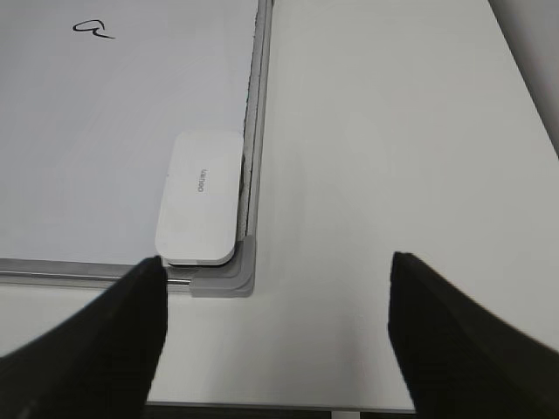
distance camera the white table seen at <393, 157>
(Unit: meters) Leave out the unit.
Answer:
0.415
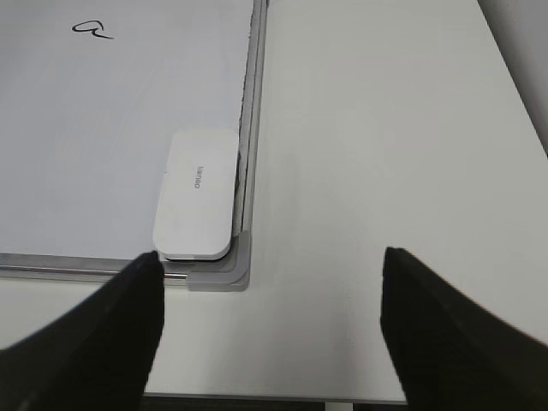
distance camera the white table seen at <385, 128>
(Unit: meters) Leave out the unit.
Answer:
0.437
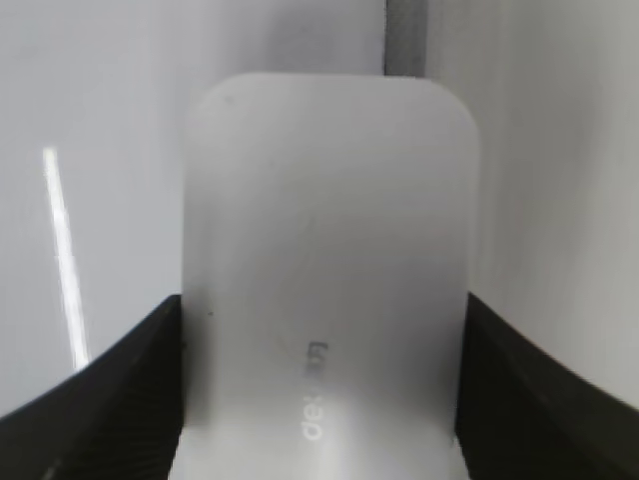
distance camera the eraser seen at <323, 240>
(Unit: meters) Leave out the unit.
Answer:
0.104
